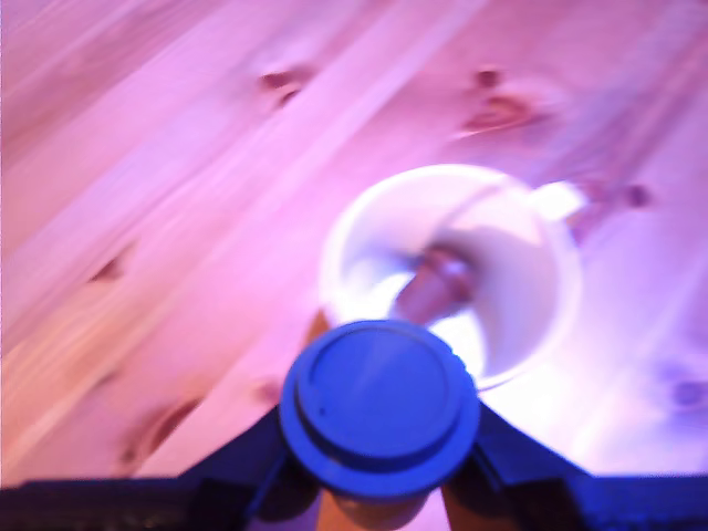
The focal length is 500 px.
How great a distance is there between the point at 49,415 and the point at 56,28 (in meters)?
0.26

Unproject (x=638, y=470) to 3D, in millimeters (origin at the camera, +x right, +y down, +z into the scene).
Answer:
(120, 86, 214)

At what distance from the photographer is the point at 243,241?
0.27 meters

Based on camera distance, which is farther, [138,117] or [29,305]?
[138,117]

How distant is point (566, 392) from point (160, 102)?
277mm

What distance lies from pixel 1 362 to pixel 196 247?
0.358 ft

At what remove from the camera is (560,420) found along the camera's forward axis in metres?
0.22

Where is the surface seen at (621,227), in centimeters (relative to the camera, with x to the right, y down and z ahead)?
(13.5, -2.2, 25.7)

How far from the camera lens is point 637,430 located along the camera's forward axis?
0.22 metres

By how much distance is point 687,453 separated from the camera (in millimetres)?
215

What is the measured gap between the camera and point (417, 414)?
0.254 ft

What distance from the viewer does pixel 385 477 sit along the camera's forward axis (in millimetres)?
74

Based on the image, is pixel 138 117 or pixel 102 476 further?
pixel 138 117

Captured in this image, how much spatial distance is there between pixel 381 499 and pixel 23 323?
0.823 ft

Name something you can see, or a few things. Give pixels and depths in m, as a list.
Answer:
- brown coffee capsule [439,287]: 0.221 m
- dark coffee capsule [378,404]: 0.078 m

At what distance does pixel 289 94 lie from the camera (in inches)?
11.91

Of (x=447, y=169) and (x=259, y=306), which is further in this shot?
(x=259, y=306)

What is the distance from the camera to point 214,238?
26.8 cm
